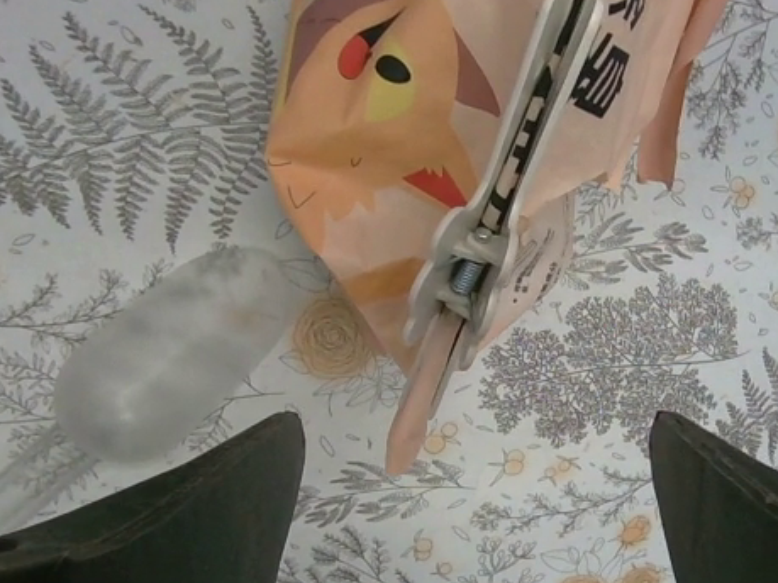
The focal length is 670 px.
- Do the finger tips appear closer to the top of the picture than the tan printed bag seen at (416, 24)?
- no
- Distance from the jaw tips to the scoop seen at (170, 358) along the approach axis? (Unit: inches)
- roughly 4.4 inches
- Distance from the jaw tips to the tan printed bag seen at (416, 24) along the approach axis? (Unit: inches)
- roughly 4.3 inches
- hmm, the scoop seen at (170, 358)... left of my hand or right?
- left
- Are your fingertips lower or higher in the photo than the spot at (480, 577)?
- higher
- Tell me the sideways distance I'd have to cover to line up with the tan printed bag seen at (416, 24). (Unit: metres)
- left by 0.018 metres
